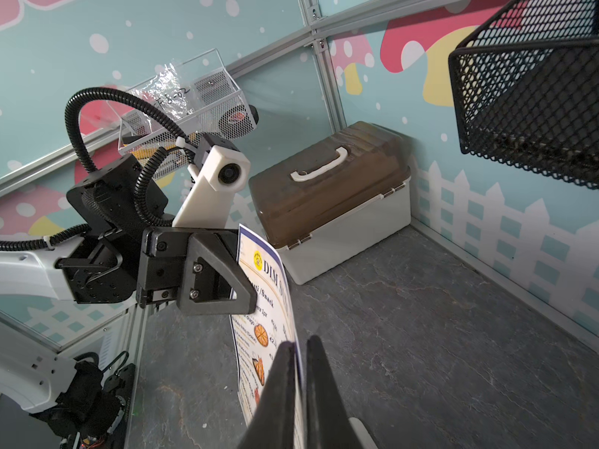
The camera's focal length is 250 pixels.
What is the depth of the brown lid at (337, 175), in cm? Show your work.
True span: about 31.1 cm
Edge pixels: (259, 217), (402, 142)
Span in pixels = sqrt((402 - 259)^2 + (217 - 142)^2) = 161 px
Depth = focal length * true span / span in pixels = 250 * 31.1 / 161 = 48.3 cm
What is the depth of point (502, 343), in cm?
37.7
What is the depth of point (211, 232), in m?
0.221
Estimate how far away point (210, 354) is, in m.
0.542
